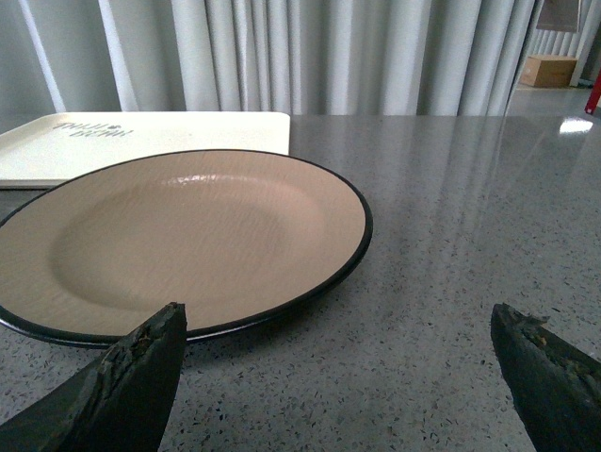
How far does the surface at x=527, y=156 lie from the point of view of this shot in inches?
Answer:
19.0
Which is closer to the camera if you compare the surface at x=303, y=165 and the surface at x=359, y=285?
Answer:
surface at x=359, y=285
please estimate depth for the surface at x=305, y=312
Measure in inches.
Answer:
8.9
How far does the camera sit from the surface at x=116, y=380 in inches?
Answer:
2.7
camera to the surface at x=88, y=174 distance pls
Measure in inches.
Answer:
11.3
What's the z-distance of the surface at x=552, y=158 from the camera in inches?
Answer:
18.7
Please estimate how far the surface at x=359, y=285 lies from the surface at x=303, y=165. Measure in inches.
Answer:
4.4
